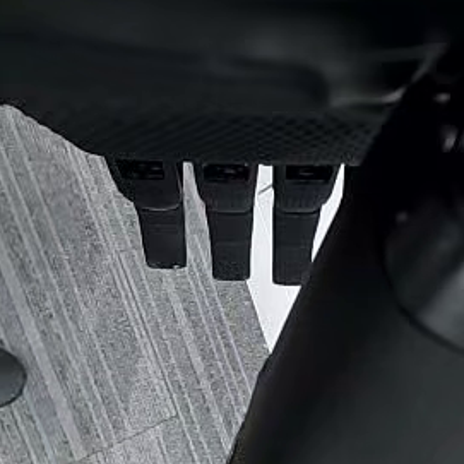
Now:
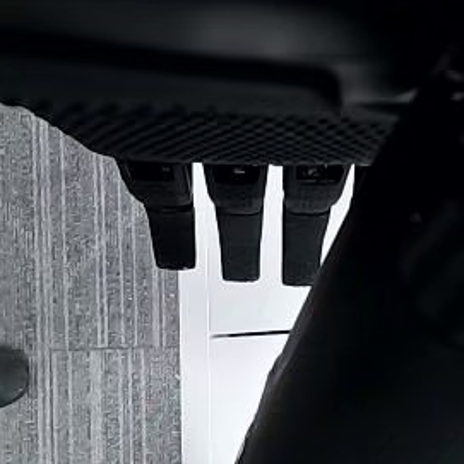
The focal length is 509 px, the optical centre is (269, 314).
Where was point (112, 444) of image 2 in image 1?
[198, 322]
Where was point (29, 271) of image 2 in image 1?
[76, 182]
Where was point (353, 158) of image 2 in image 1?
on the gripper
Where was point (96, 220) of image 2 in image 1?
hidden
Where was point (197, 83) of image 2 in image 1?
on the gripper
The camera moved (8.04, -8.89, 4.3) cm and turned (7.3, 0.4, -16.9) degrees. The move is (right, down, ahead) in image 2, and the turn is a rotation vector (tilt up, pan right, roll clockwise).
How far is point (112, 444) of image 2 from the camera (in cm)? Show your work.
Same point in image 1: (198, 322)
Lens distortion: small
Corrected for the turn = (198, 322) rotated by (-7.3, -0.4, 16.9) degrees = (185, 365)
Shift in y = 365 - 444 = -79 px
Pixels from centre = 365 - 314 = 51 px
Depth = (focal length · move down - pixels from centre · move ahead) / shift = (509 · (-8.89) - 51 · 4.3) / (-79) = (-4525.01 - 219.3) / (-79) = -4744.31 / (-79) = 60.1 cm
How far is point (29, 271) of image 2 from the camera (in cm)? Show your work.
Same point in image 1: (76, 182)
Lens distortion: small
Corrected for the turn = (76, 182) rotated by (-7.3, -0.4, 16.9) degrees = (114, 199)
Shift in x = 114 - 29 = 85 px
Pixels from centre = 114 - 269 = -155 px
Depth = (focal length · move right - pixels from centre · move ahead) / shift = (509 · 8.04 - (-155) · 4.3) / 85 = (4092.36 - (-666.5)) / 85 = 4758.86 / 85 = 56.0 cm
